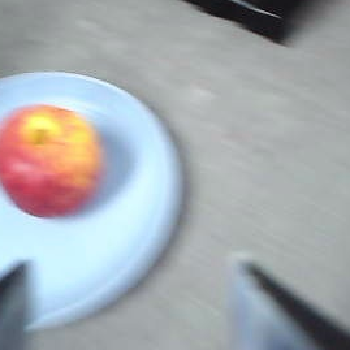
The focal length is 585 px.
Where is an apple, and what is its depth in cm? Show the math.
Position in the image: (47, 159)
Edge pixels: (47, 106), (47, 217)
Span in pixels = 217 - 106 = 111 px
Physical span ≈ 7.3 cm
Depth = focal length × physical span / span in pixels = 585 × 7.3 / 111 = 38.5 cm
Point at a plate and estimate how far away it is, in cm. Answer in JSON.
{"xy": [127, 215], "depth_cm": 41.7}
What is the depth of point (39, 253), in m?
0.412
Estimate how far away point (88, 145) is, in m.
0.369
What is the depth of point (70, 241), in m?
0.414
